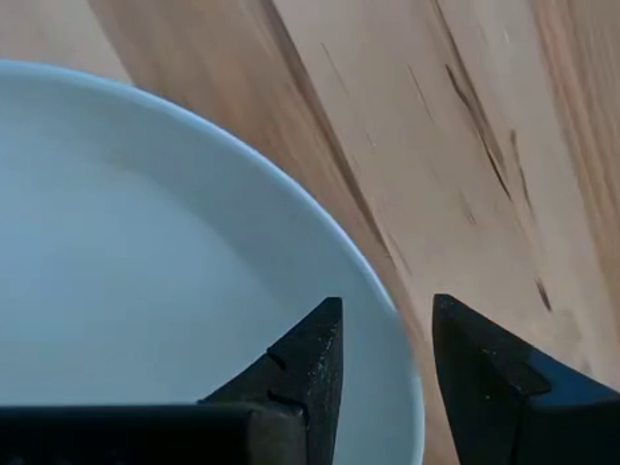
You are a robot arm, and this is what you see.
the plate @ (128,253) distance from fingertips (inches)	3.2
